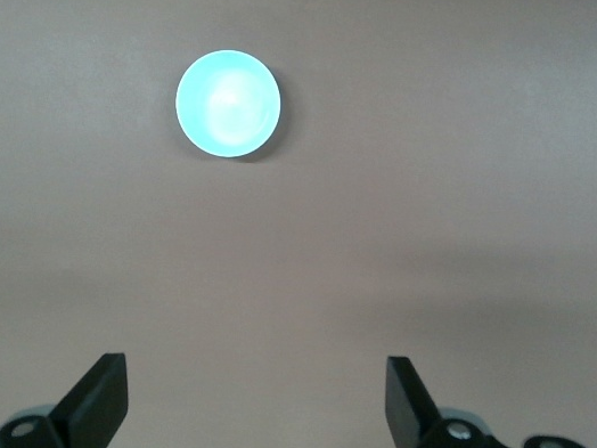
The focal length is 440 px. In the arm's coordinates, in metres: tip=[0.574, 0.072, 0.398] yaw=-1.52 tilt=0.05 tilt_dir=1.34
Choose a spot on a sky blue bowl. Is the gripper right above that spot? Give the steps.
Sky blue bowl: pixel (227, 96)
Where the gripper would land: (292, 220)
Error right in the picture ≈ -0.076 m
Error up in the picture ≈ 0.155 m
Picture right, in the arm's axes = (cos(yaw), sin(yaw)) = (cos(-1.52), sin(-1.52)) = (0.051, -0.999)
Picture up, in the arm's axes = (-sin(yaw), cos(yaw)) = (0.999, 0.051)
Move = error right * picture right + error up * picture up = -0.076 * (0.051, -0.999) + 0.155 * (0.999, 0.051) = (0.151, 0.084) m
New position = tip + move = (0.574, 0.072) + (0.151, 0.084) = (0.725, 0.156) m
Length of the move = sqrt(0.151^2 + 0.084^2) = 0.173 m
Lined up (within 0.02 m)? 0.173 >= 0.02, so no
